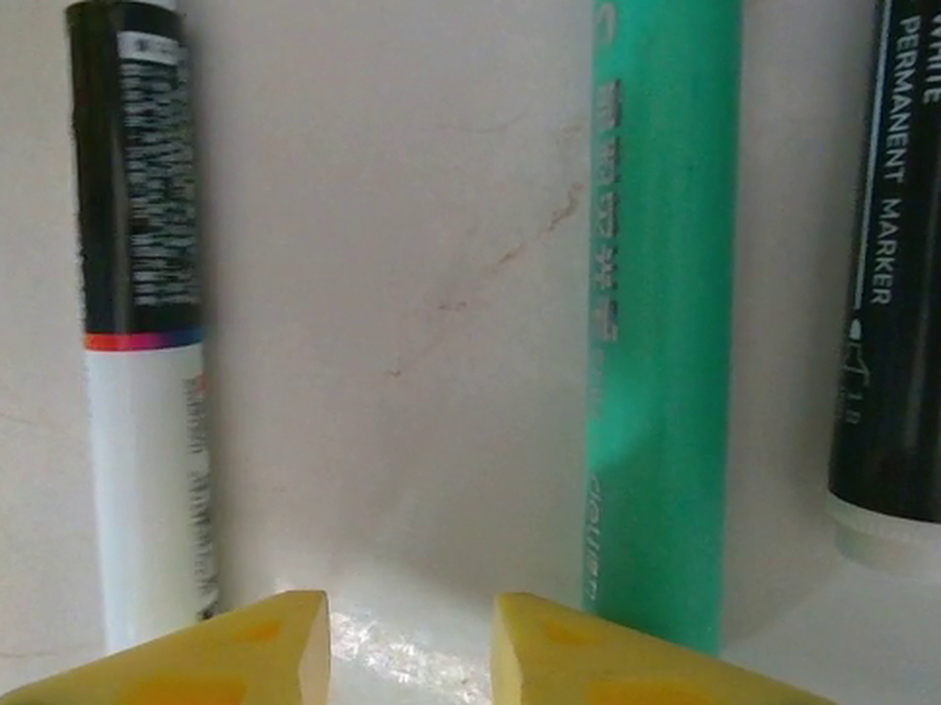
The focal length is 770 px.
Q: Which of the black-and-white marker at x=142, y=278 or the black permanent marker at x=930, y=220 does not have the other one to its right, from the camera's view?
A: The black permanent marker.
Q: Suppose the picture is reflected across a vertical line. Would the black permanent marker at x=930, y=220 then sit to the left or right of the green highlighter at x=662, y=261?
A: Left.
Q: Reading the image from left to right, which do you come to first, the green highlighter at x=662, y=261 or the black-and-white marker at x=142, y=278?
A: The black-and-white marker.
